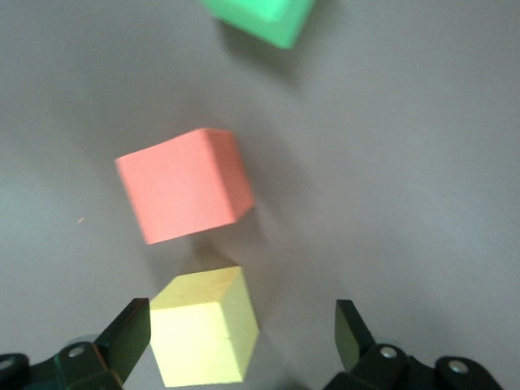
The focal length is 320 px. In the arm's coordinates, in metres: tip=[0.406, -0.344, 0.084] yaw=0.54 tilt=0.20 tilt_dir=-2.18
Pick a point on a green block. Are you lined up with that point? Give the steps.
Green block: at (261, 15)
Where the gripper would land: (271, 255)
Offset right in the image ≈ 0.007 m (measured in the arm's xy plane; from this camera angle, the point appears left of the landing spot)
Offset up in the image ≈ 0.157 m
Image right, in the arm's axes = (cos(yaw), sin(yaw)) = (cos(0.54), sin(0.54)) = (0.858, 0.514)
Image up, in the arm's axes = (-sin(yaw), cos(yaw)) = (-0.514, 0.858)
Move = offset right × image right + offset up × image up = 0.007 × (0.858, 0.514) + 0.157 × (-0.514, 0.858) = (-0.075, 0.138) m
Goal = tip + move = (0.406, -0.344) + (-0.075, 0.138) = (0.331, -0.206) m
Length of the move = √((-0.075)² + 0.138²) = 0.157 m
Lined up (within 0.02 m)? 0.157 ≥ 0.02, so no
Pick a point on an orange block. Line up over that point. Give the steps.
Orange block: at (185, 196)
Where the gripper would land: (271, 255)
Offset right in the image ≈ -0.043 m
Offset up in the image ≈ 0.058 m
Image right, in the arm's axes = (cos(yaw), sin(yaw)) = (cos(0.54), sin(0.54)) = (0.858, 0.514)
Image up, in the arm's axes = (-sin(yaw), cos(yaw)) = (-0.514, 0.858)
Move = offset right × image right + offset up × image up = -0.043 × (0.858, 0.514) + 0.058 × (-0.514, 0.858) = (-0.067, 0.028) m
Goal = tip + move = (0.406, -0.344) + (-0.067, 0.028) = (0.339, -0.316) m
Length of the move = √((-0.067)² + 0.028²) = 0.073 m
Lined up already (within 0.02 m)? 0.073 ≥ 0.02, so no
